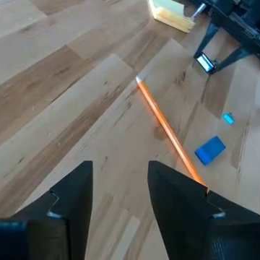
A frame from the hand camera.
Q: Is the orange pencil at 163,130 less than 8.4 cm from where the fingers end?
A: no
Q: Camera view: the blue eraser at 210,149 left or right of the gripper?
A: right
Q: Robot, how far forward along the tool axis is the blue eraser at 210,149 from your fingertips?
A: 0.166 m
